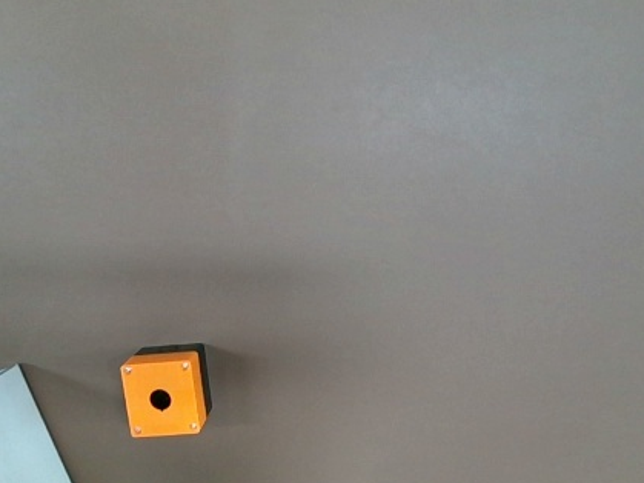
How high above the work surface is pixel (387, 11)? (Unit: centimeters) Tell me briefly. Pixel (387, 11) is 0.0 cm above the work surface.
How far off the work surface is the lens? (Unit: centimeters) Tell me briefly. The lens's height over the work surface is 61.2 cm.
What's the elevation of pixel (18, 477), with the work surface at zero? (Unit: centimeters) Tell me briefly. Pixel (18, 477) is 9.1 cm above the work surface.
